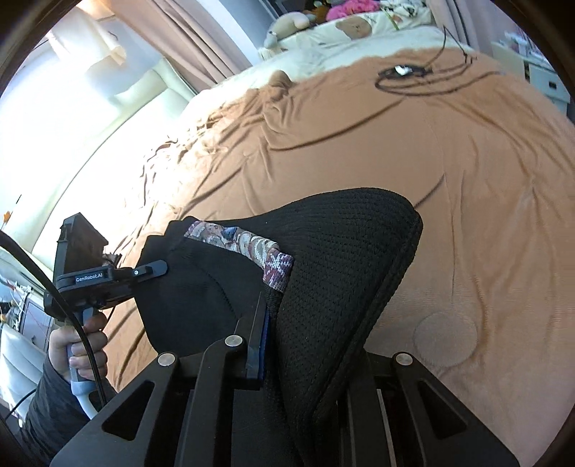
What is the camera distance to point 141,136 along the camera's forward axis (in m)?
1.098

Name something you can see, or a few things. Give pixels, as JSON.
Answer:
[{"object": "coiled black cable", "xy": [413, 77]}]

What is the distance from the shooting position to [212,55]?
1028mm

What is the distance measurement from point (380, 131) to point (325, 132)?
114mm

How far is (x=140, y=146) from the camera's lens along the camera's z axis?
1093 millimetres

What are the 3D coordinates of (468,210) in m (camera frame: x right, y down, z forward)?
(0.196, -0.038, 0.186)

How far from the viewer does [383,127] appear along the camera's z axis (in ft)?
1.122

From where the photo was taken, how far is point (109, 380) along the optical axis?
310 mm

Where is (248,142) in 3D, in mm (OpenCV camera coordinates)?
(-96, -269, 555)

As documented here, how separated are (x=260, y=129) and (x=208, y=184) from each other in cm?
20.0

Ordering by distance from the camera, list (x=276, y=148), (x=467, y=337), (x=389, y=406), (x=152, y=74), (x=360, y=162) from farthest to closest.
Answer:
(x=152, y=74) → (x=276, y=148) → (x=360, y=162) → (x=467, y=337) → (x=389, y=406)

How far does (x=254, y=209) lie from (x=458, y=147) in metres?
0.346

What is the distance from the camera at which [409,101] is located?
13.45 inches

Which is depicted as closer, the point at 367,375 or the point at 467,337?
the point at 367,375

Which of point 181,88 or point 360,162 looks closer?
point 360,162

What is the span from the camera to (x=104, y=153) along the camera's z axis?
2.949 ft

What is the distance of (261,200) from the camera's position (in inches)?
15.60

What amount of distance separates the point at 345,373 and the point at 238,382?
0.038 meters
